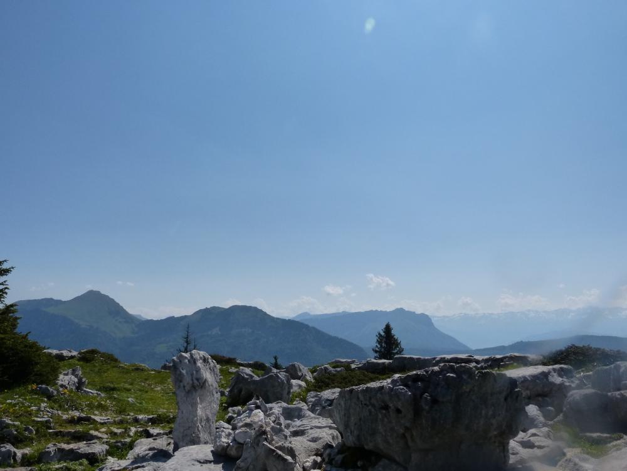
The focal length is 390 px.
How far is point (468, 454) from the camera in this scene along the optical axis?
40.0 ft

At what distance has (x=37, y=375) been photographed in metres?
32.1

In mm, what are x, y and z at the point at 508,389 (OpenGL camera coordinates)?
(6289, -4952, -12695)

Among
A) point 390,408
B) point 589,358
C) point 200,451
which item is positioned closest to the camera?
point 390,408

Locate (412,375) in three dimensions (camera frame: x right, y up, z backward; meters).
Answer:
(3.22, -4.54, -12.73)

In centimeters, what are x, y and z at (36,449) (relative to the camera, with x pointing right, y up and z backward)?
(-1300, -1001, -1842)

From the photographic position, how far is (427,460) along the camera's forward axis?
12.0 meters

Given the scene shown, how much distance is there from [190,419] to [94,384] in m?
27.2

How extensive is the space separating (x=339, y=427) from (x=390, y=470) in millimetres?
2789

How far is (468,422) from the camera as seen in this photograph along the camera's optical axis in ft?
39.3

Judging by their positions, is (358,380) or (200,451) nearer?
(200,451)

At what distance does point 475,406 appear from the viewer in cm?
1209

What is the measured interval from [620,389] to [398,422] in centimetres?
1224

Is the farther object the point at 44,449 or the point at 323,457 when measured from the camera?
the point at 44,449

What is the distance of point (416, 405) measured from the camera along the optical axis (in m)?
12.2

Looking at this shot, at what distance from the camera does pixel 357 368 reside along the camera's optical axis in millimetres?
48781

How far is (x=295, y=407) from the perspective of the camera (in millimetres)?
23219

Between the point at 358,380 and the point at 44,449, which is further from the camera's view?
the point at 358,380

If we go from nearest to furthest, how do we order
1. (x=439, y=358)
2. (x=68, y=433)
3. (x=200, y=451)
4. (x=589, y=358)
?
(x=200, y=451) < (x=68, y=433) < (x=589, y=358) < (x=439, y=358)

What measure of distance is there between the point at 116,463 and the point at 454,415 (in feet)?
43.8

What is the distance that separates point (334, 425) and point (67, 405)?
20817 mm

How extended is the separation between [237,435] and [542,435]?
37.8 feet

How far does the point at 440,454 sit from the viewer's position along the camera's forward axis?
12.1m
